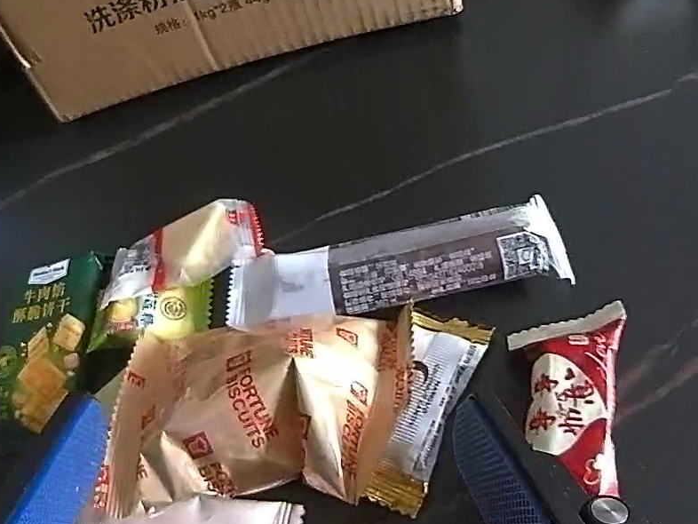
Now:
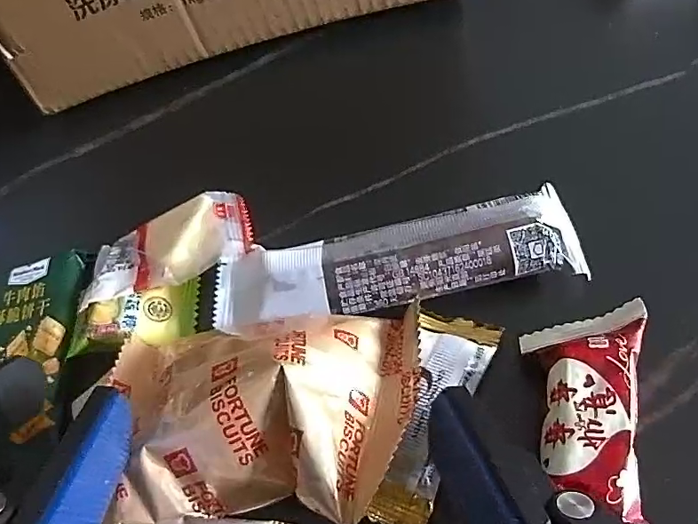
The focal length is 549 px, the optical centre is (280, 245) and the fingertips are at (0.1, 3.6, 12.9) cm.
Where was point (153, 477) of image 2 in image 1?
[171, 459]
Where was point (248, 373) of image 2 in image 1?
[261, 364]
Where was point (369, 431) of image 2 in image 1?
[368, 418]
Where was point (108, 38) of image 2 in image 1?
[123, 50]
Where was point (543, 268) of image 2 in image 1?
[530, 273]
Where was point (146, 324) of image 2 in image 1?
[163, 322]
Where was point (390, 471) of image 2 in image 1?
[387, 454]
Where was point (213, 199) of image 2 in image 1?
[225, 206]
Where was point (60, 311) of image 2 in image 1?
[80, 309]
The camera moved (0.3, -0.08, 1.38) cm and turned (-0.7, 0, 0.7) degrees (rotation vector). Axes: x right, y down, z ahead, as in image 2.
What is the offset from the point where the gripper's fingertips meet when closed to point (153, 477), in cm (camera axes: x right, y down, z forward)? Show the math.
Same point in image 1: (171, 459)
Lens distortion: too large to triangulate
Estimated depth ≈ 11.0 cm
Right of the camera ≈ -2.8 cm
Down from the camera ≈ 5.1 cm
From the fingertips = (right, down, depth) - fingertips = (-2.8, 5.1, 11.0) - (0.1, 3.6, 12.9) = (-2.9, 1.5, -1.9) cm
If I closed now, would that point be between the fingertips? maybe
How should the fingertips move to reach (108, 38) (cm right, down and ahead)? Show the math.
Same point in image 1: (123, 50)
Lens distortion: too large to triangulate
Estimated depth ≈ 24.8 cm
Right of the camera ≈ -8.5 cm
Down from the camera ≈ -10.2 cm
From the fingertips = (right, down, depth) - fingertips = (-8.5, -10.2, 24.8) - (0.1, 3.6, 12.9) = (-8.6, -13.8, 11.9) cm
If I closed now, would that point be between the fingertips? no
